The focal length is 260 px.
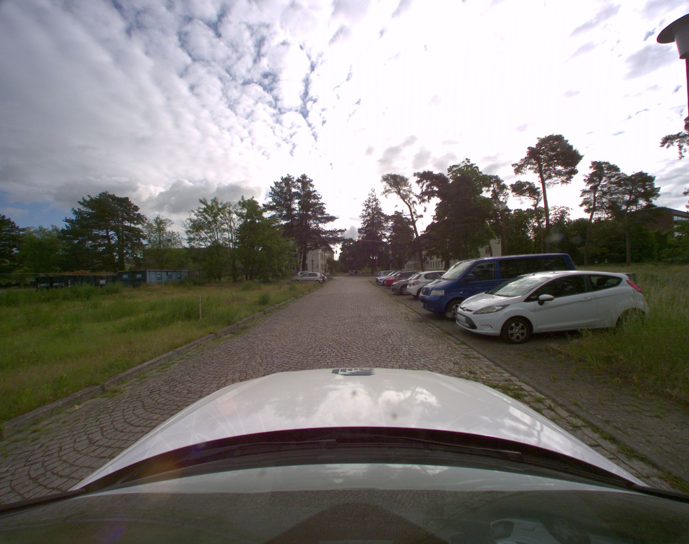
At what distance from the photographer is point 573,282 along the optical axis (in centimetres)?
586

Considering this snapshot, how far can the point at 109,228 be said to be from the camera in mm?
52814

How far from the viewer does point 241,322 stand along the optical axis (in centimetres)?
818

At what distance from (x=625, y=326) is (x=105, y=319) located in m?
13.0

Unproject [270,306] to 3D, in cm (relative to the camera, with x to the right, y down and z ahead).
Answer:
(-354, 160, 1155)

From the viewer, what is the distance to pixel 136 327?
21.3 feet

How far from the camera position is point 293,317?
9043 millimetres

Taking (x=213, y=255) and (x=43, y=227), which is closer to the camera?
(x=213, y=255)

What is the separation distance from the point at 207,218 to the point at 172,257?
36192 millimetres

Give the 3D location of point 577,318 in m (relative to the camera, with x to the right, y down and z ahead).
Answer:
(4.90, 1.02, 5.53)

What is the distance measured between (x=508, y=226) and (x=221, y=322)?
66.4 metres

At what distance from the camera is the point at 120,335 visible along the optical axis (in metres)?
5.90

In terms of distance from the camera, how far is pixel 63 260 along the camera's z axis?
4583cm

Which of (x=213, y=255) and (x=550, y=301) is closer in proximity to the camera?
(x=550, y=301)

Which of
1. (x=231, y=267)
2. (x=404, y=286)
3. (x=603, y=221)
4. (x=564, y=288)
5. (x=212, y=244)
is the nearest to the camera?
(x=564, y=288)

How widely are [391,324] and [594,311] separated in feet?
15.0

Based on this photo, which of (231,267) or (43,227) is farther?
(43,227)

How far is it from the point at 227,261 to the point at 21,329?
22599 mm

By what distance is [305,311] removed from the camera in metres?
9.90

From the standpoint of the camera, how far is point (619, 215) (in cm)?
4739

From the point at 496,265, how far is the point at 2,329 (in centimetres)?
1404

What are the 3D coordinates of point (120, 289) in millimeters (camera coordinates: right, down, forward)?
(-16113, 1320, 18119)

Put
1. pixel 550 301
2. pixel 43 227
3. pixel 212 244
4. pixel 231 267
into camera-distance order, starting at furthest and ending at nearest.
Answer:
pixel 43 227 → pixel 231 267 → pixel 212 244 → pixel 550 301
